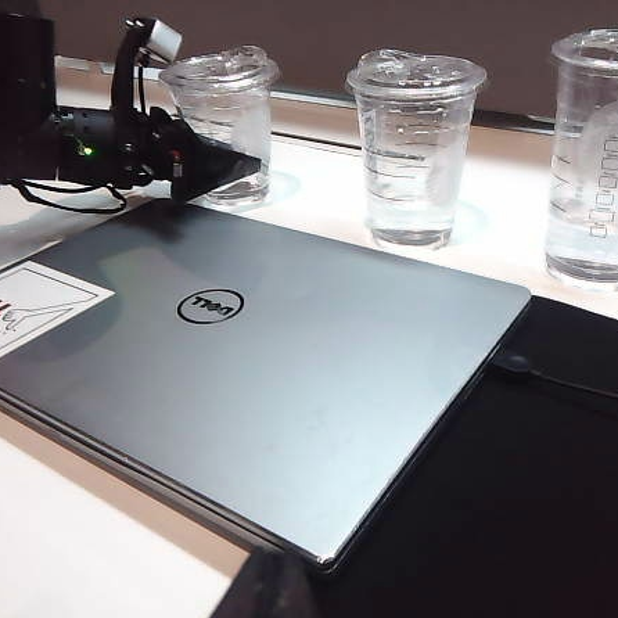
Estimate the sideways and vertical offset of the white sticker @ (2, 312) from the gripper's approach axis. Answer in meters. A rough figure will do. 0.20 left and 0.11 down
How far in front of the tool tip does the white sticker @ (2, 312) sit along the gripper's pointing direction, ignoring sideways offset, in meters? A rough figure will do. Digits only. 0.26
